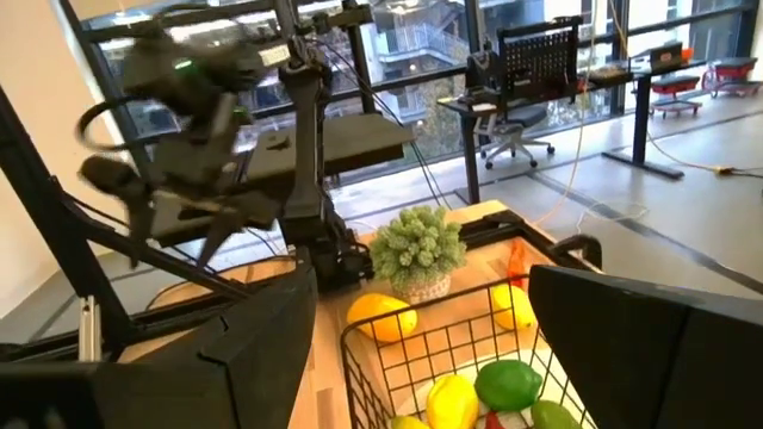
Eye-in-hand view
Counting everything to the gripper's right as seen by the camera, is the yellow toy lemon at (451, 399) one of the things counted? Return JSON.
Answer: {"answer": "yes"}
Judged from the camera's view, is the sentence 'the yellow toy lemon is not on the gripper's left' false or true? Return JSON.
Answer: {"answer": "true"}
